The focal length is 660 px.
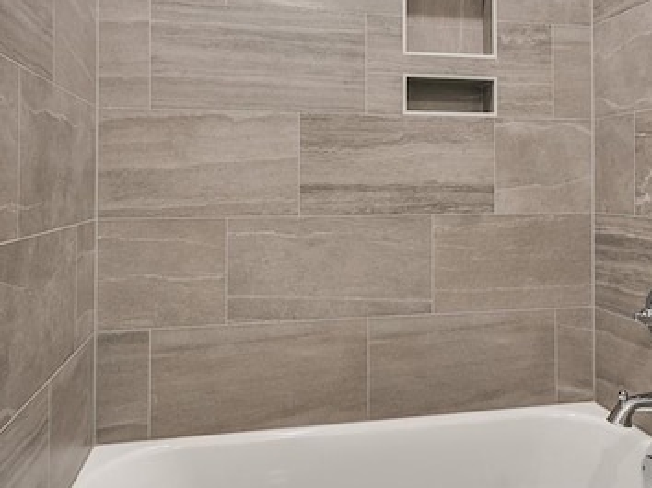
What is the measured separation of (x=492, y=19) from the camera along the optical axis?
1.89 metres

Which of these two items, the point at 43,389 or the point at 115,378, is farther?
the point at 115,378

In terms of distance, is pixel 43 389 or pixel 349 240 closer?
pixel 43 389

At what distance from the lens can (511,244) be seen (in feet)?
6.48

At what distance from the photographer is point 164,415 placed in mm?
1908

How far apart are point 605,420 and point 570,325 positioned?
0.30 m

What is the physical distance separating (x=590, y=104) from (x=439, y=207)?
59cm

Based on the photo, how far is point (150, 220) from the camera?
1.84 metres

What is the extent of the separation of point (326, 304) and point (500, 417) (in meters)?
0.62

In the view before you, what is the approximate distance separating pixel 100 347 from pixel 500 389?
1.15 m

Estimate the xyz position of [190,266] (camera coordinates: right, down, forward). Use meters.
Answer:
(-0.36, 0.05, 1.87)

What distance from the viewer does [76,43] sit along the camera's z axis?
5.03ft

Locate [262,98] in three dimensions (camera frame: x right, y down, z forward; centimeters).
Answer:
(-18, -41, 183)

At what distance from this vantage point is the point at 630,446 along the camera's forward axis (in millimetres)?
1741

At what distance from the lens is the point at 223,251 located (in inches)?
73.7

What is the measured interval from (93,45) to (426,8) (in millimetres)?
945

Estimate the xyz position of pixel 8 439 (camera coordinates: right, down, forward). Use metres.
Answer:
(-0.49, 0.30, 1.13)

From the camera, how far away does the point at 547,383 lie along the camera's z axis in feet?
6.68

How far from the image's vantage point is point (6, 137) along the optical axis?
3.49ft

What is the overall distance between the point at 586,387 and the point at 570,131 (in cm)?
81

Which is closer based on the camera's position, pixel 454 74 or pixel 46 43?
pixel 46 43
